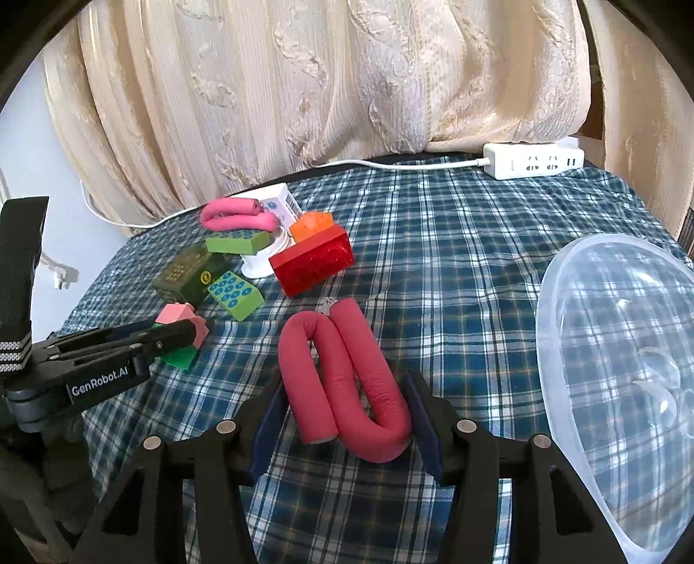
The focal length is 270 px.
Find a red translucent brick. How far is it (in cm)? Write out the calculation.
Pixel: (321, 255)
Opposite edges: (278, 278), (348, 241)
Size in the image = √((348 - 278)² + (278 - 241)²) = 79 px
Real size ≈ 6.3 cm
Distance from the camera = focal length · real size / size in the image = 270 · 6.3 / 79 = 21.5 cm
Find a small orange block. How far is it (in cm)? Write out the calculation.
Pixel: (314, 222)
Opposite edges: (291, 233), (331, 213)
Size in the image = √((331 - 291)² + (233 - 213)²) = 45 px
Real size ≈ 4.4 cm
Distance from the camera = focal length · real size / size in the image = 270 · 4.4 / 45 = 26.4 cm
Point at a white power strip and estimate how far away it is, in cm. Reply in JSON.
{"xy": [509, 161], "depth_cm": 26.0}
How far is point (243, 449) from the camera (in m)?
0.067
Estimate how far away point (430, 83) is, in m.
0.250
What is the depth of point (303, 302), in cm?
20.4
